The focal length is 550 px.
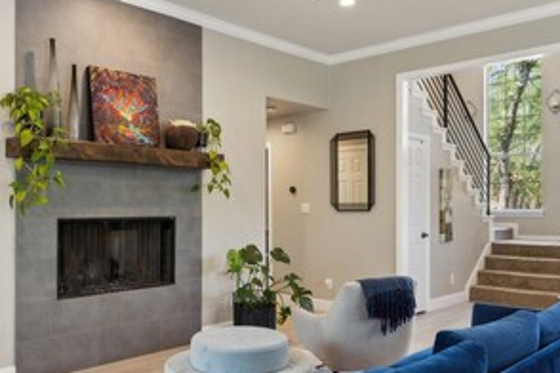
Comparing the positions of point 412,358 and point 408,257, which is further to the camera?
point 408,257

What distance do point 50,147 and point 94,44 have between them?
1049 millimetres

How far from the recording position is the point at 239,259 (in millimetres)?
5167

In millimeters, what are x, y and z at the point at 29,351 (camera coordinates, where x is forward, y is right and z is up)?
(3908, -1834, -1209)

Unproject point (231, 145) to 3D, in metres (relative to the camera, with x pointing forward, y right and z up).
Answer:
(5.46, -0.49, 0.40)

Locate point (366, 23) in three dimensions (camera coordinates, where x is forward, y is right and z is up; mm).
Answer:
(5402, 828, 1560)

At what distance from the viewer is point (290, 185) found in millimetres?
7119

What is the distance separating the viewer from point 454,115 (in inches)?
308

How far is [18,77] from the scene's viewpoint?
13.0 ft

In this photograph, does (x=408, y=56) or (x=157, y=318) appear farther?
(x=408, y=56)

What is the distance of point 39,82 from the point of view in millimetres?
4064

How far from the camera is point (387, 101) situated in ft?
20.1

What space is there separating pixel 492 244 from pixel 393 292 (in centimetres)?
501

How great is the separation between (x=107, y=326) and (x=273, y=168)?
3537mm

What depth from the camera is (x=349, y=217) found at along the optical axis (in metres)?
6.39

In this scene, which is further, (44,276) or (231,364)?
(44,276)

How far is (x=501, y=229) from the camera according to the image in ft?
28.7

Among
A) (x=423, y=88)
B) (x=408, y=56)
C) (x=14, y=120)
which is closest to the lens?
(x=14, y=120)

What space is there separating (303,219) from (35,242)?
11.8 feet

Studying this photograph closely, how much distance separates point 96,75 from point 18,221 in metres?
1.29

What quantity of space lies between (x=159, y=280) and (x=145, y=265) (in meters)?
0.19

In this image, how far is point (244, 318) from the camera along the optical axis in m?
4.92

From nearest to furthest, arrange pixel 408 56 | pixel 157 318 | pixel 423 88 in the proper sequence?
1. pixel 157 318
2. pixel 408 56
3. pixel 423 88
